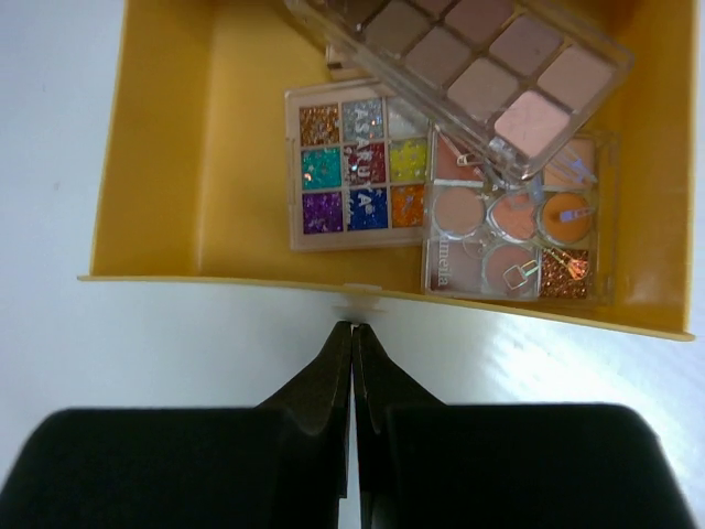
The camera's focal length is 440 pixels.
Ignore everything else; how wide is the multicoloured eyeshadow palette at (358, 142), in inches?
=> 2.3 inches
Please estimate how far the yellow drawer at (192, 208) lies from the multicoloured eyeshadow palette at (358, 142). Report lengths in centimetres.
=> 8.3 centimetres
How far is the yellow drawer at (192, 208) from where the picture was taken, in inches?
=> 7.8 inches
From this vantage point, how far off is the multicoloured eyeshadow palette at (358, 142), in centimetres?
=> 18.4 centimetres
